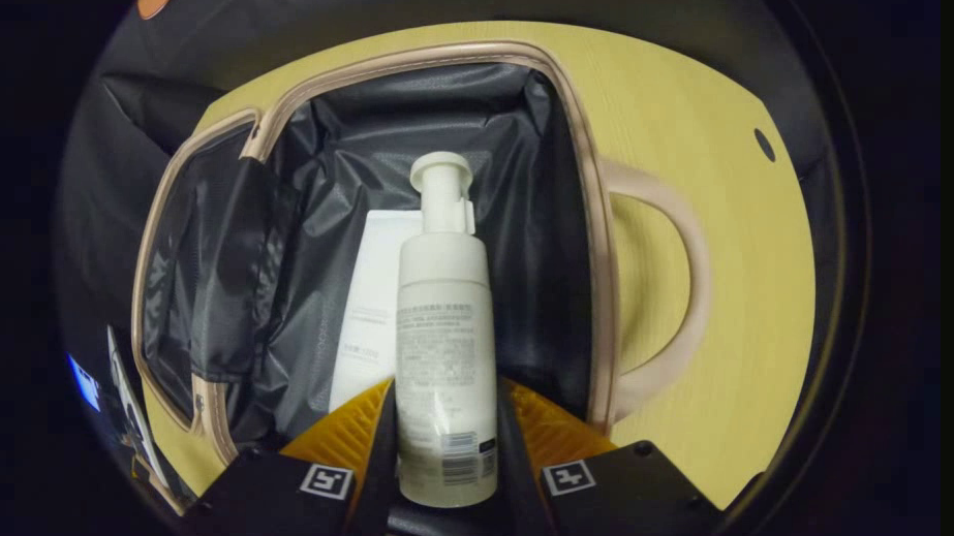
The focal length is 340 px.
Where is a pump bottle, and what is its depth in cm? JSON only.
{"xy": [444, 337], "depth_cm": 12.7}
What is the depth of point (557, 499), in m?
0.061
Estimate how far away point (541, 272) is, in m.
0.212
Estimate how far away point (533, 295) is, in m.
0.212
